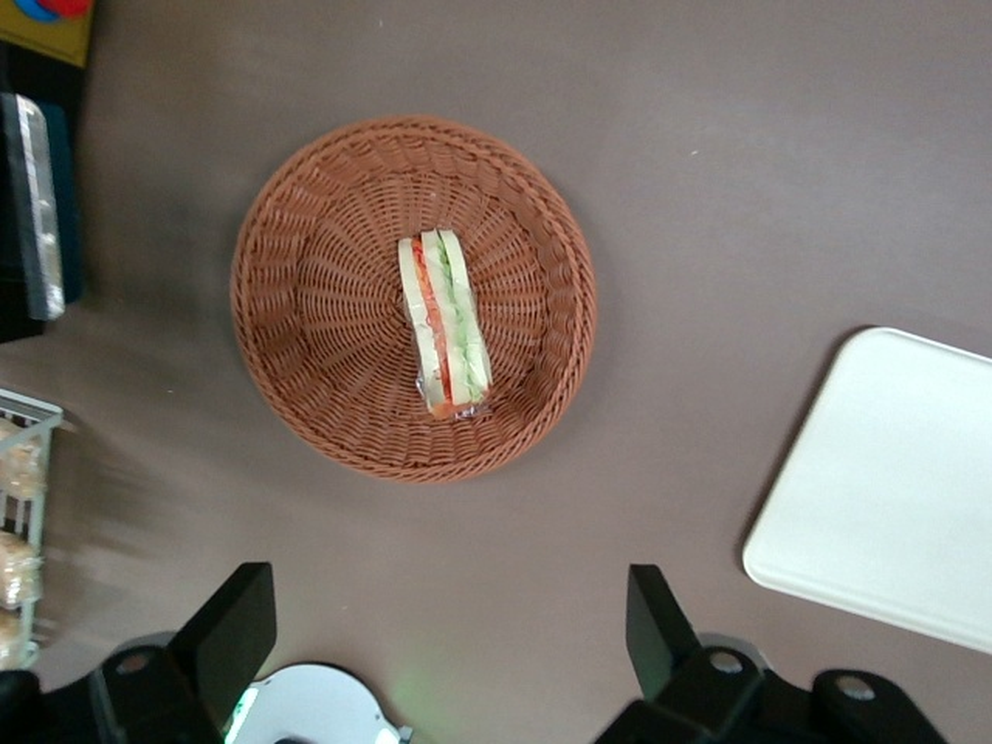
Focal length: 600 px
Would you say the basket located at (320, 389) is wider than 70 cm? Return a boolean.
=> False
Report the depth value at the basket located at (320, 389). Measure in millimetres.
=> Maybe 533 mm.
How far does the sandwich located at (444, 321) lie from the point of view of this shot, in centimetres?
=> I'd estimate 43.8 cm.
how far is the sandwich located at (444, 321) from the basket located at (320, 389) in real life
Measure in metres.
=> Close to 0.161 m.
